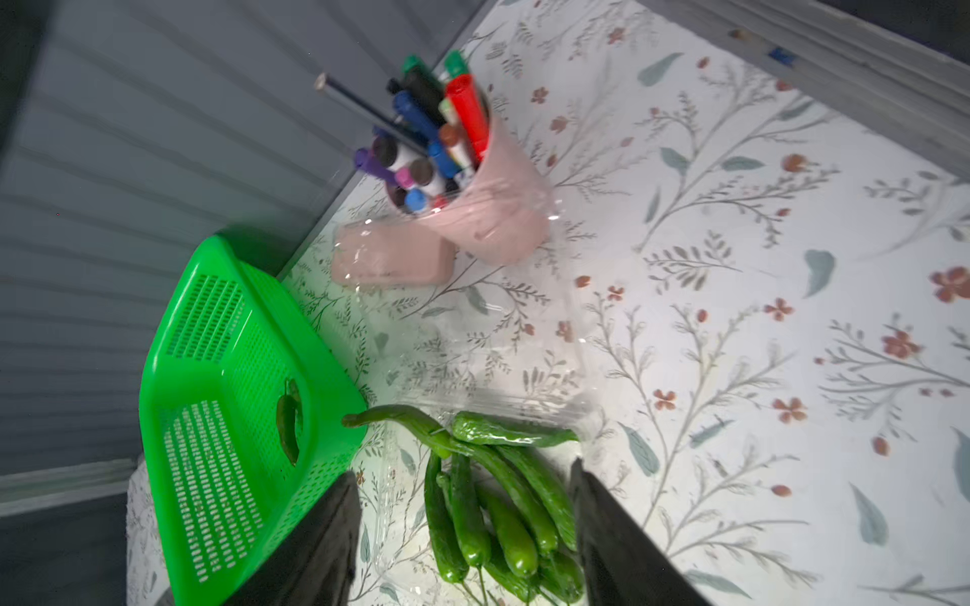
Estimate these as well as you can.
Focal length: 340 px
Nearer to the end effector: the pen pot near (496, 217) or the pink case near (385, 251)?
The pen pot

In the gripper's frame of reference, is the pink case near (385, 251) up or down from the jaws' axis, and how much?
Down 1.3 inches

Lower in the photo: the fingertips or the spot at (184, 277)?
The fingertips

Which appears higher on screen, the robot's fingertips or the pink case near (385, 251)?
The pink case near (385, 251)

